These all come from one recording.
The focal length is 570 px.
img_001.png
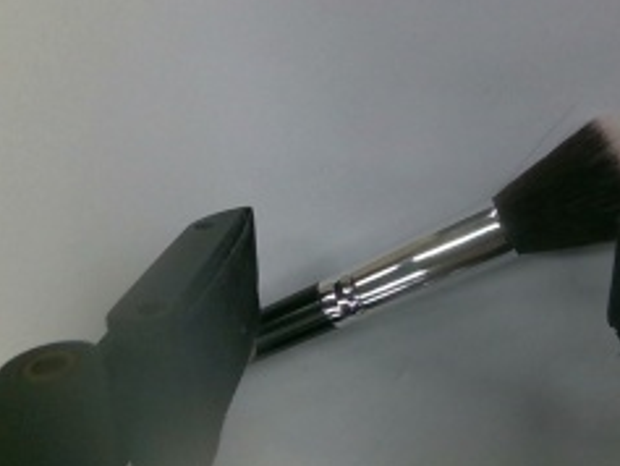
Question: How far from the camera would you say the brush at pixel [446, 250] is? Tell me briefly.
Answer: Roughly 5.1 inches.

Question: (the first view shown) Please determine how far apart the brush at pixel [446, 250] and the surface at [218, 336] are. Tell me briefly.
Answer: Roughly 2.4 inches in a straight line.

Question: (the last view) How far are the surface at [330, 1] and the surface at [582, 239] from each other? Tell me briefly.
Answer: roughly 3.3 inches

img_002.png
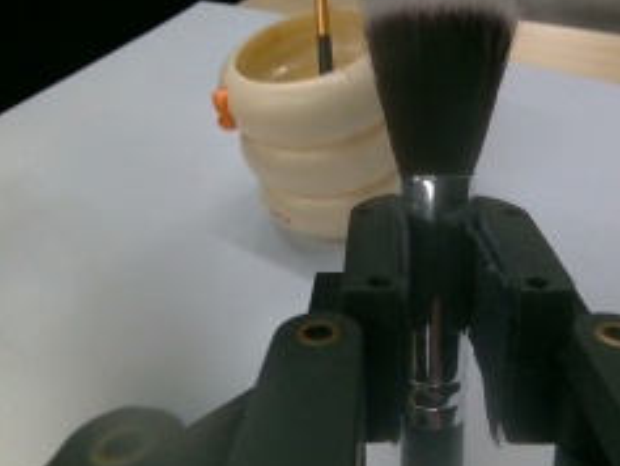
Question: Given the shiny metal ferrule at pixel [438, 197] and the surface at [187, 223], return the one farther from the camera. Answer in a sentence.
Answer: It's the surface at [187, 223].

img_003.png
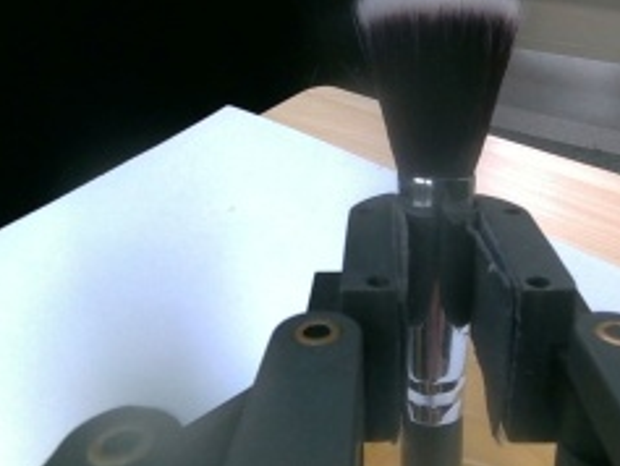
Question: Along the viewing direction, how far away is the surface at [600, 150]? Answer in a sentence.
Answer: I'd estimate 57.0 inches.

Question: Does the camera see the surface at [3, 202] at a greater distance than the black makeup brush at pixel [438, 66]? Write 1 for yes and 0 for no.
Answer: 1

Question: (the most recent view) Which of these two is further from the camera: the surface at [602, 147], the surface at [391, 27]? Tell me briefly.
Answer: Farther: the surface at [602, 147]

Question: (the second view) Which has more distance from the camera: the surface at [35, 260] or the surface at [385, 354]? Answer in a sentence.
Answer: That would be the surface at [35, 260].

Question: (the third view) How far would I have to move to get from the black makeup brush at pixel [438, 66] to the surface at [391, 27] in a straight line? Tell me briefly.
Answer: approx 0.3 inches

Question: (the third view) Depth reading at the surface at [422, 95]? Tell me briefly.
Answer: 3.2 inches.

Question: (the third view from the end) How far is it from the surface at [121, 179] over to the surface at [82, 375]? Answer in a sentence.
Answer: The distance is about 4.3 inches.

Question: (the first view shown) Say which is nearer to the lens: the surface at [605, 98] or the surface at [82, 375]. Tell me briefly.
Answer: Closer: the surface at [82, 375]

